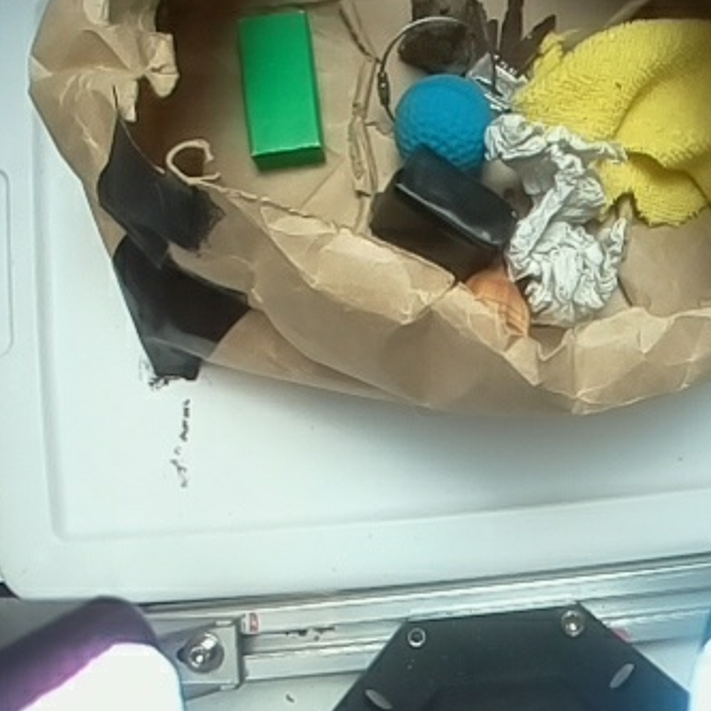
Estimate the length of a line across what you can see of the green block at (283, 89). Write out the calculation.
Physical size ≈ 3.2 cm
Edge pixels: (244, 93), (316, 86)
Size in the image = √((316 - 244)² + (93 - 86)²) = 72 px
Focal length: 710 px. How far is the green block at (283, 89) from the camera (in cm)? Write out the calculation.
Distance from the camera = focal length × physical size / size in the image = 710 × 3.2 / 72 = 31.6 cm
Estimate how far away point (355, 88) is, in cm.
30.8
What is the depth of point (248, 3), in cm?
31.0
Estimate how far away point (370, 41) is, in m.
0.31
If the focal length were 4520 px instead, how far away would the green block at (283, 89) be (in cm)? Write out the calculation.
Distance from the camera = focal length × physical size / size in the image = 4520 × 3.2 / 72 = 200.9 cm
